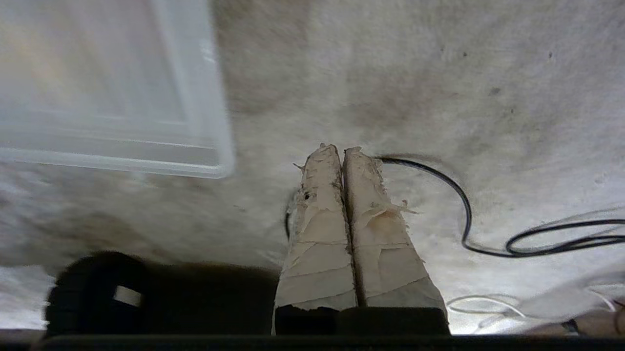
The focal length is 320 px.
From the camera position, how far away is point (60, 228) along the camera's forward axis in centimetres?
39.1

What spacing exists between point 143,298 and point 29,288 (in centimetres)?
24.2

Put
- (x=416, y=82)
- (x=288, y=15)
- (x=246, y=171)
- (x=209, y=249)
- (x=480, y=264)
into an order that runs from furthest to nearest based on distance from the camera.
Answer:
(x=480, y=264) → (x=209, y=249) → (x=246, y=171) → (x=416, y=82) → (x=288, y=15)

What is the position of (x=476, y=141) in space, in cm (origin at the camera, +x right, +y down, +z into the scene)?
(15.0, -3.3, 28.6)

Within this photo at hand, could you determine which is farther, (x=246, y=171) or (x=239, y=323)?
(x=239, y=323)

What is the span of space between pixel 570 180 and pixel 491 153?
0.123 m

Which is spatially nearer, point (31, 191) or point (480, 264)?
point (31, 191)

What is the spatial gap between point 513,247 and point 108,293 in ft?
2.027

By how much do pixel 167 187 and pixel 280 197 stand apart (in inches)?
4.73

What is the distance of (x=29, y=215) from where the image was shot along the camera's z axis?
0.365 meters

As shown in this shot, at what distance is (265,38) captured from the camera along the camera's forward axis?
0.204 meters

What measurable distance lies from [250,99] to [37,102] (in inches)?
6.44

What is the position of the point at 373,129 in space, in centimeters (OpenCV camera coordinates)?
(5.2, -4.1, 27.2)

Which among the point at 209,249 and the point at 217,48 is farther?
the point at 209,249

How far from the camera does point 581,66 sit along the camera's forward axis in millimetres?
227

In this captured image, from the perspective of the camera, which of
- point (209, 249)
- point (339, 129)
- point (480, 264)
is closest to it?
point (339, 129)

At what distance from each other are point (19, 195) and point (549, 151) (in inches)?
21.63

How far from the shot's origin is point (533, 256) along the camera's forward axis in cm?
51.5

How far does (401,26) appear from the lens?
0.199 metres

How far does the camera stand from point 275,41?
8.08 inches

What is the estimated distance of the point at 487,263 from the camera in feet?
1.766

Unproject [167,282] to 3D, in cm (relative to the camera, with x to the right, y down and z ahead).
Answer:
(-24.8, 17.9, 52.4)

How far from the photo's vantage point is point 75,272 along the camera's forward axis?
0.446 m
